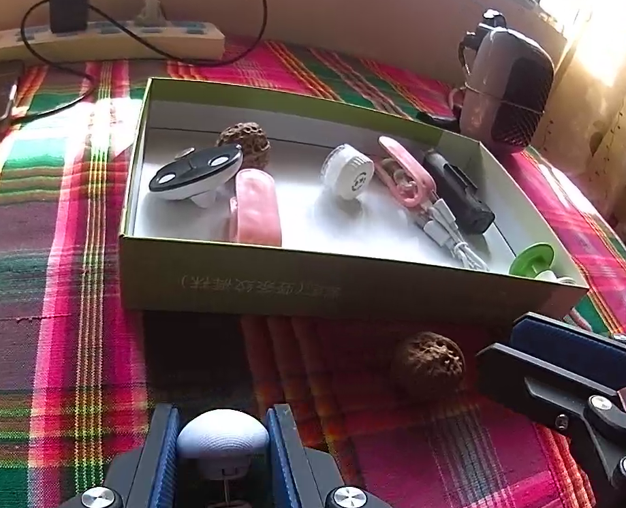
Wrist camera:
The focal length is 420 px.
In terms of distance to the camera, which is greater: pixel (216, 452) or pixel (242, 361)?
Pixel (242, 361) lies farther out.

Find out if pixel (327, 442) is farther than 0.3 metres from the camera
No.

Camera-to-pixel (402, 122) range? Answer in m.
Roughly 0.278 metres.

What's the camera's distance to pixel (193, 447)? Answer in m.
The camera is 0.095 metres from pixel (193, 447).

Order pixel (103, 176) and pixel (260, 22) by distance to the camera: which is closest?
Pretty sure it's pixel (103, 176).

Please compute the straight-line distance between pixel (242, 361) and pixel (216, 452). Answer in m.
Around 0.049 metres, point to point.

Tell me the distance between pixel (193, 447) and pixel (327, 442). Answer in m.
Just about 0.052 metres.

